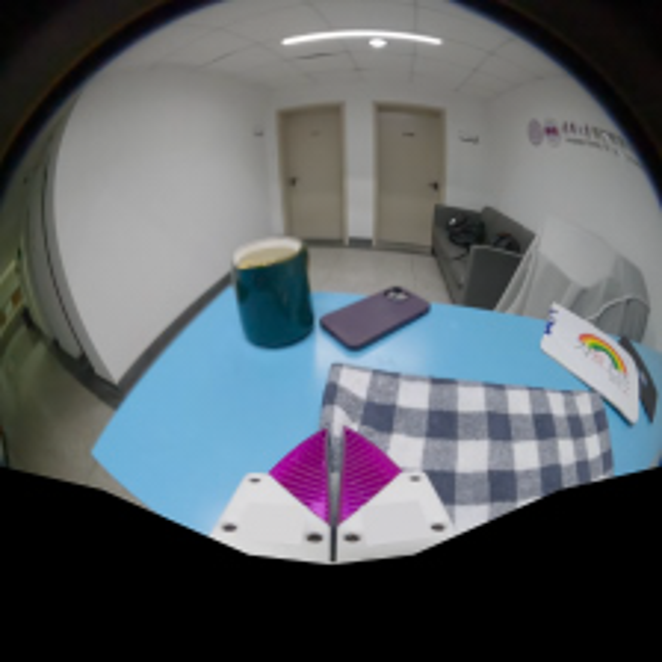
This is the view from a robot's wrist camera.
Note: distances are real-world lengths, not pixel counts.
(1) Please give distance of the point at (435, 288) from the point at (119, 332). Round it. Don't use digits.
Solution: Two hundred seventy-eight centimetres.
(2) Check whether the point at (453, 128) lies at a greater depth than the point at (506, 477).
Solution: Yes.
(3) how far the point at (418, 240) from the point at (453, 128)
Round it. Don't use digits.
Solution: One hundred eighty-one centimetres.
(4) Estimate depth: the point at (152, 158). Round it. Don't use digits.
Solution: One hundred twenty-four centimetres.
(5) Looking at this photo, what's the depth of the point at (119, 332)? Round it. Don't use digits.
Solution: One hundred thirty-four centimetres.
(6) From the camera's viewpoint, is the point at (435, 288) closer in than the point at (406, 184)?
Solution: Yes.
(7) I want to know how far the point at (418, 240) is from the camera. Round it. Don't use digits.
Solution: Three hundred forty-three centimetres.
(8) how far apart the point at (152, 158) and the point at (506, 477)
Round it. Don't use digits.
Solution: Two hundred thirty-seven centimetres.
